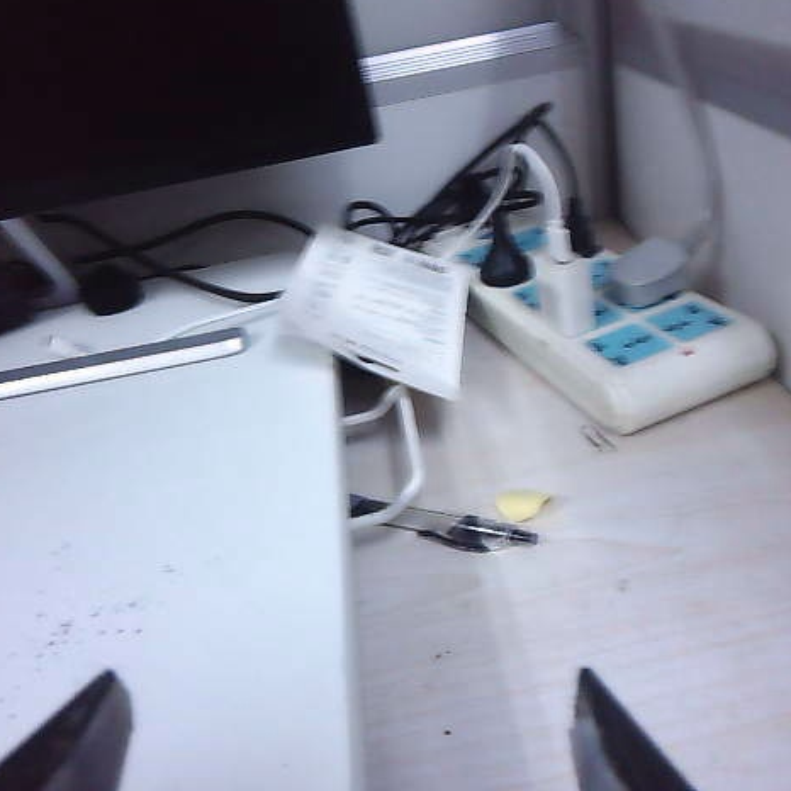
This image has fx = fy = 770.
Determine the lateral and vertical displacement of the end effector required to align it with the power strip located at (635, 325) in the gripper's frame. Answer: Right: 11.9 cm, down: 11.5 cm
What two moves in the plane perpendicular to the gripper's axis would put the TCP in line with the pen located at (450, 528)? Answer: Right: 1.7 cm, down: 16.8 cm
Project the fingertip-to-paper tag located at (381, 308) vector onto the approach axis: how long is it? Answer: 34.4 cm
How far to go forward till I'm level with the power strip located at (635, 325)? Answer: 32.1 cm
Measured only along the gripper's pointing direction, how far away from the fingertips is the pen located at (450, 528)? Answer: 21.2 cm
